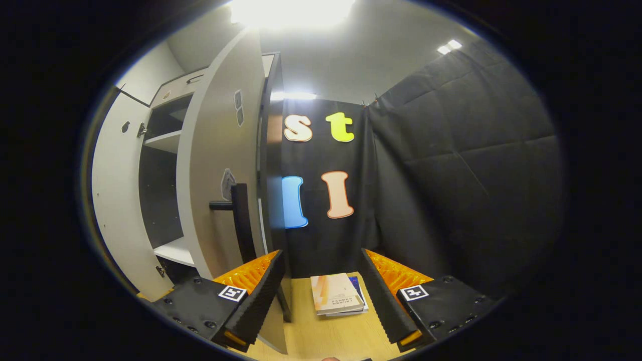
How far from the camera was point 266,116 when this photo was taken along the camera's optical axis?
329mm

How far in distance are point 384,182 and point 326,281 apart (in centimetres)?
72.0

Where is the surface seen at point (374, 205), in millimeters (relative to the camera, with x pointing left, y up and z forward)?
(-343, -158, 991)

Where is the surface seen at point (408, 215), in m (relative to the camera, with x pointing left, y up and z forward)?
(-0.469, -0.193, 0.757)

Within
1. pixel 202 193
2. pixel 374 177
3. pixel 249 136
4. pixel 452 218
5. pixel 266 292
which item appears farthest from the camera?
pixel 374 177

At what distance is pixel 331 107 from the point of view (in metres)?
1.05

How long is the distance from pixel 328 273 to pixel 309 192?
0.60 meters

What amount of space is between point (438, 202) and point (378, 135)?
25.65 inches

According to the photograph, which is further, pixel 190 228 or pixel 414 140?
pixel 414 140

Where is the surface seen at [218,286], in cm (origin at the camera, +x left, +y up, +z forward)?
(6.3, -7.1, 6.3)

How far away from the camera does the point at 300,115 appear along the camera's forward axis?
96.8cm

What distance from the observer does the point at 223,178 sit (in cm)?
16.5

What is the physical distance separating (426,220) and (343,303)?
562 mm

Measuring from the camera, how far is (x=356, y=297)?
463mm

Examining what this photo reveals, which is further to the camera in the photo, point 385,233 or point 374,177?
point 374,177

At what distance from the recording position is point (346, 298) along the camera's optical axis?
1.525 feet

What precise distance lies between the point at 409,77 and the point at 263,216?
1.04m

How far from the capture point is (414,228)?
70.7 cm

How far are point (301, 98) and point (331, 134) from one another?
0.39 metres

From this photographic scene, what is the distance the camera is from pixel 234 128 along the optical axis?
194 mm

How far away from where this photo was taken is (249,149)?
0.27 metres

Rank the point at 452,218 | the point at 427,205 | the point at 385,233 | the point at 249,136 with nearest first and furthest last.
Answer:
the point at 249,136 → the point at 452,218 → the point at 427,205 → the point at 385,233

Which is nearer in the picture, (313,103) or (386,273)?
(386,273)
